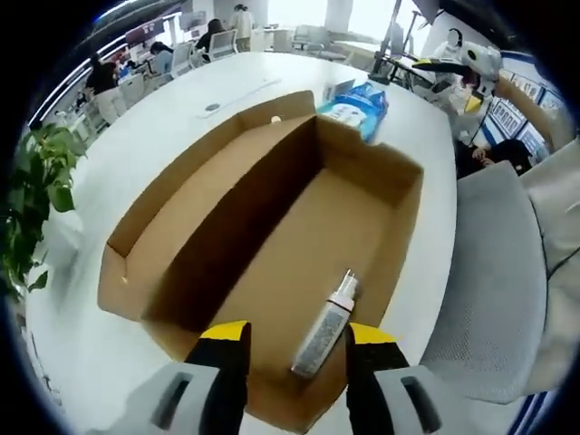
(1) what is distance of pixel (x=410, y=265) to the camera
Report lengths in cm.
Solution: 23.0
(2) Quick one: depth of pixel (x=309, y=173) (cm)?
Solution: 27.1
(3) How far away does pixel (x=143, y=172) sit from the point where this was shot (cm)?
Solution: 27.1
(4) What's the range from the camera to pixel (x=231, y=223) (cm)?
Solution: 17.3
(5) Along the viewing direction, how far away is pixel (x=390, y=180) (cm)?
Solution: 23.1
(6) Tell me if pixel (x=327, y=194) is farther away than pixel (x=452, y=178). (Y/N)
Solution: N
(7) What's the distance between pixel (x=327, y=194) and pixel (x=231, y=223) (cm)?
Solution: 14.4
